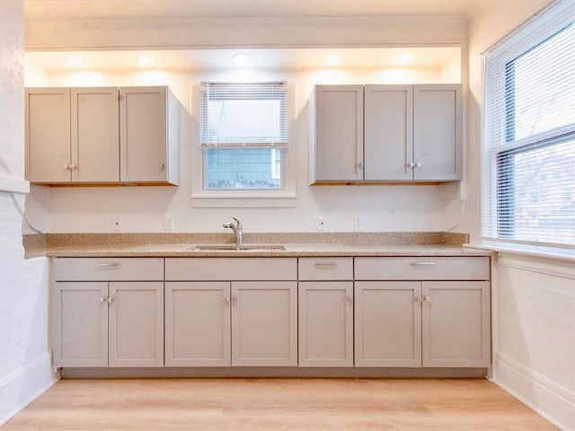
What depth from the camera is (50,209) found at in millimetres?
2828

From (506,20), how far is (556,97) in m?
0.67

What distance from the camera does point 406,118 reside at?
8.34ft

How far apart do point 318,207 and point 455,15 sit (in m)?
1.75

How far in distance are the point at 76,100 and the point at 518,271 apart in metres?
3.21

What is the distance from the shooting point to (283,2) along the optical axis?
2.36 meters

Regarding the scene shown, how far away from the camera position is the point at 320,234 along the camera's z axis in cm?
286

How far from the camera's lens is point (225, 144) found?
9.37ft

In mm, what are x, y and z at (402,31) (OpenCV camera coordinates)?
(849, -1362, 2537)

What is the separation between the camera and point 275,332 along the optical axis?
2.27 m

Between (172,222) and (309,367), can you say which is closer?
(309,367)

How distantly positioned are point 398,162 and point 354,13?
3.73 ft

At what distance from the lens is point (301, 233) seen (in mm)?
2863

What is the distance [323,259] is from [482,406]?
1.24 m

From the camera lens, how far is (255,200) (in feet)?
9.40

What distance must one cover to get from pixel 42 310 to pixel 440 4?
3.37m

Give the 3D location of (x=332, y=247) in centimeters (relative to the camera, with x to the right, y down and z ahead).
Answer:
(34, 24, 260)

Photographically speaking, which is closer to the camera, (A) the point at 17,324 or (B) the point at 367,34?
(A) the point at 17,324

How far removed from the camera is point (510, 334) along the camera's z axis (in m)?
2.14

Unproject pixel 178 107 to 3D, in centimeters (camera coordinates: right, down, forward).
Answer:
(-90, -89, 282)

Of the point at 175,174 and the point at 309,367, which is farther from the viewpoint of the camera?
the point at 175,174
